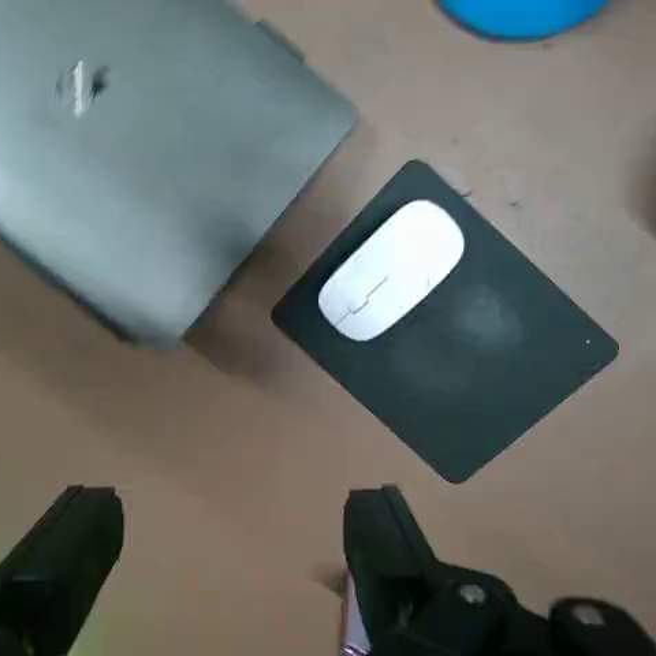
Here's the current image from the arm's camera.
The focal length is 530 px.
how far apart the white mouse near x=417, y=246 and the grey laptop near x=131, y=140
A: 204 millimeters
B: 302 millimeters
C: 446 millimeters
D: 138 millimeters
-> A
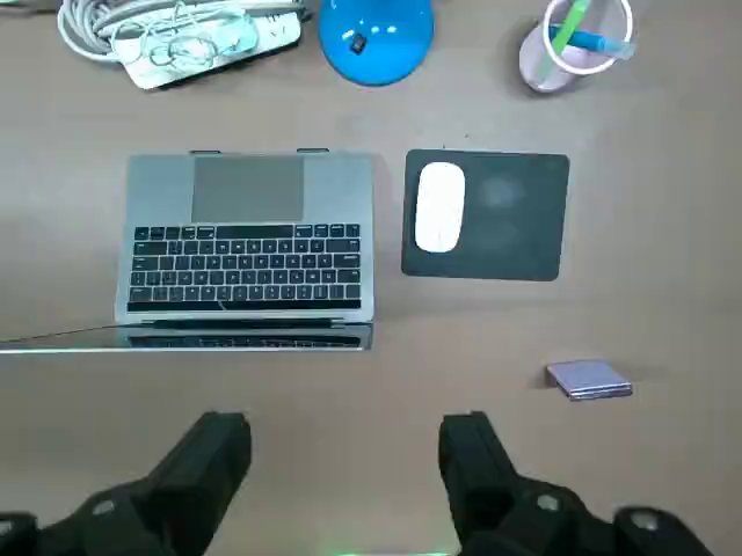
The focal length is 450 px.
how far apart the white mouse near x=438, y=213 and the grey laptop near x=248, y=248
A: 149 millimeters
B: 235 millimeters
-> B
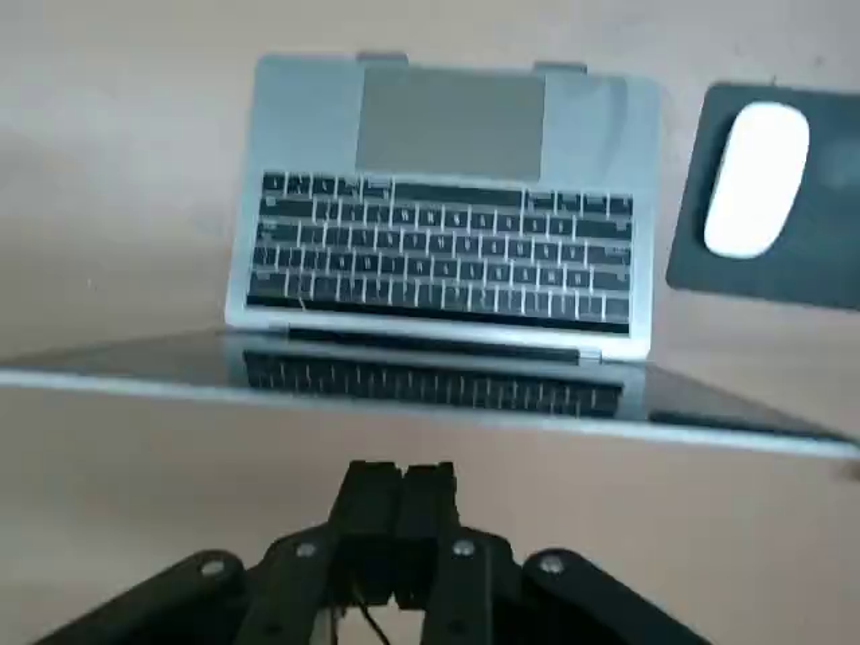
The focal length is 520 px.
how far apart the white mouse near x=766, y=151 and the grey laptop near x=425, y=202
A: 1243 millimeters
B: 2729 millimeters
C: 566 millimeters
D: 258 millimeters
-> D
